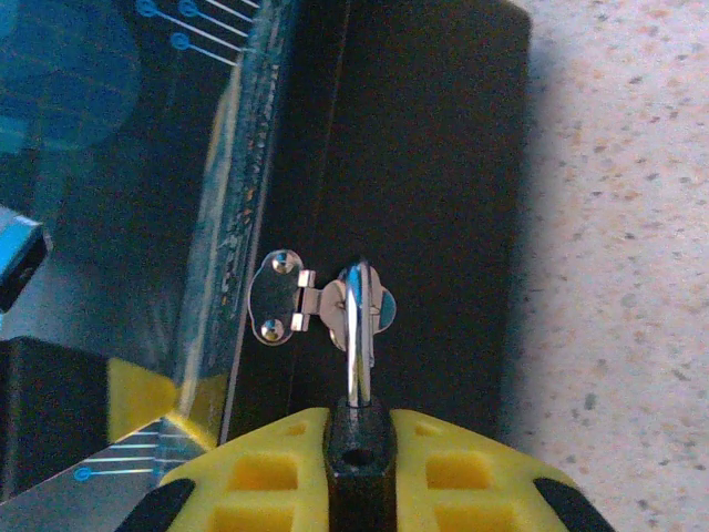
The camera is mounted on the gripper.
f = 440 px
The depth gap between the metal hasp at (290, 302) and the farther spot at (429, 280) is 3 cm.
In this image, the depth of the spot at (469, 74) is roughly 14 cm.
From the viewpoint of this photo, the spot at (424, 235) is 13 cm away.
